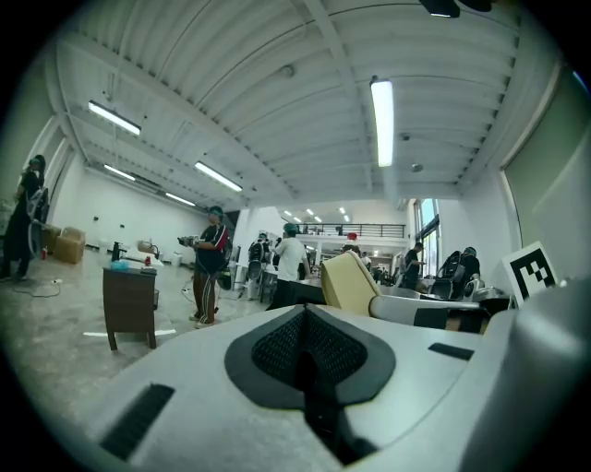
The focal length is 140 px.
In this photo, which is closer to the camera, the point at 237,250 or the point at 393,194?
the point at 393,194

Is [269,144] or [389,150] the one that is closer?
[389,150]

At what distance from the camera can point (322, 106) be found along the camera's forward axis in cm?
127.6

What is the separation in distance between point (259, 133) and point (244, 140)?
34.7cm

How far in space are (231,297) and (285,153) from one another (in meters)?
3.269

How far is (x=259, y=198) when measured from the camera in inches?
157.13

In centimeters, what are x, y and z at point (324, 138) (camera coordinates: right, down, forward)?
(37.7, -140.8, 176.7)

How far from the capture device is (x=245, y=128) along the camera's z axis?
169.4 cm

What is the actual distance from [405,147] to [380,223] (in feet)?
13.790

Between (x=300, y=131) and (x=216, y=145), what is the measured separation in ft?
5.013

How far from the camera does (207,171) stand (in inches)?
91.54

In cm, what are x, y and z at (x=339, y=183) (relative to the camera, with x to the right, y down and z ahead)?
(88.6, -112.7, 286.6)

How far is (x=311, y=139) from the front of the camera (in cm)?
182.6

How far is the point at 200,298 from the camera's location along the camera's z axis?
5.150 ft

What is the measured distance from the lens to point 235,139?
1891 millimetres

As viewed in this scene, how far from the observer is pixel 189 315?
160.6cm

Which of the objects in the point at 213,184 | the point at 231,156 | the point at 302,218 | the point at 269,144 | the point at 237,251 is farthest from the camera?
the point at 302,218

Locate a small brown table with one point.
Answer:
[129,300]
